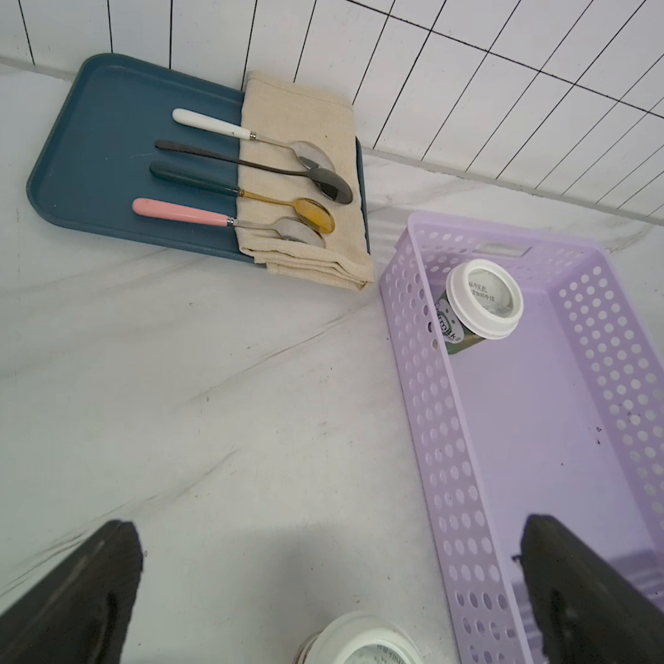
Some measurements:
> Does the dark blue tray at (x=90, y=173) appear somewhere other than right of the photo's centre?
yes
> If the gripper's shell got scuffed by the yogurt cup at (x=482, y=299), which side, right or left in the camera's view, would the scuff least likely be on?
left
